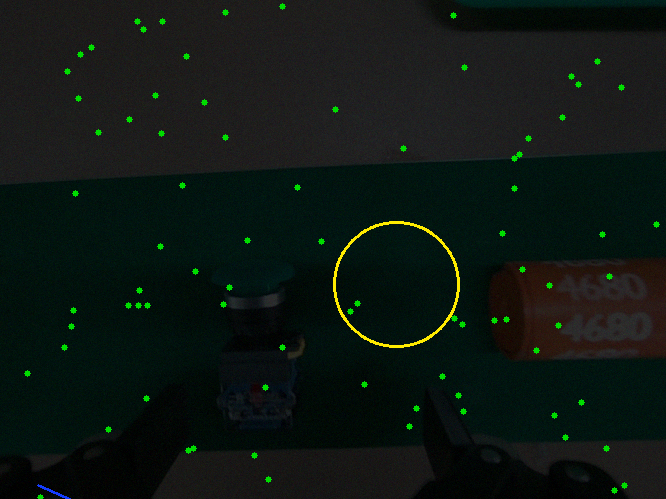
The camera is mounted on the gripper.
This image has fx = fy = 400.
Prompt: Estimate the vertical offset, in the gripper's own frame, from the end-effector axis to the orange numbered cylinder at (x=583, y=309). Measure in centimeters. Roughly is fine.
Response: 4cm up

